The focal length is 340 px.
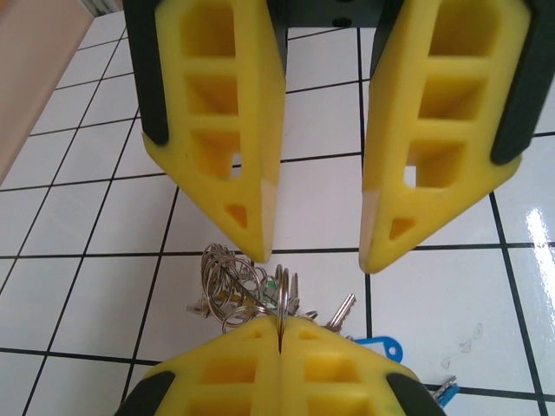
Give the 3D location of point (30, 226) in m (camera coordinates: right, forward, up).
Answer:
(-0.304, 0.421, -0.021)

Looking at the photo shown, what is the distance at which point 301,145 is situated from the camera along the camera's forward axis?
0.357m

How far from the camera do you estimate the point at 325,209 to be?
1.027 feet

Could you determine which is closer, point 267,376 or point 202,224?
point 267,376

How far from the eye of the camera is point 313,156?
0.346 m

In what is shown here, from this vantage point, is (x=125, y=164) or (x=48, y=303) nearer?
(x=48, y=303)

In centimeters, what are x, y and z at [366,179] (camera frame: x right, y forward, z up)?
(2.4, 9.1, 0.8)

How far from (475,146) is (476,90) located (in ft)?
0.035

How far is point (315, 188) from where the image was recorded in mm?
327

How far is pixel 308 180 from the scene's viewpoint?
1.095 ft

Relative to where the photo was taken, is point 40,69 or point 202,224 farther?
point 40,69

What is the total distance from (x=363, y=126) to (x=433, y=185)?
282 mm

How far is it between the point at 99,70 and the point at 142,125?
23.16 inches

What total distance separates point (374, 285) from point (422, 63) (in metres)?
0.230

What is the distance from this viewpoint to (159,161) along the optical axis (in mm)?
75

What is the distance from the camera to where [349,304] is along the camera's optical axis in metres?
0.267

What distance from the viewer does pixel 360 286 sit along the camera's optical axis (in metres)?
0.271

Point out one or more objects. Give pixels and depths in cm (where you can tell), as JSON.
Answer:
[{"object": "blue tag", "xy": [381, 349]}, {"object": "keys", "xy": [341, 312], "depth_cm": 26.5}]
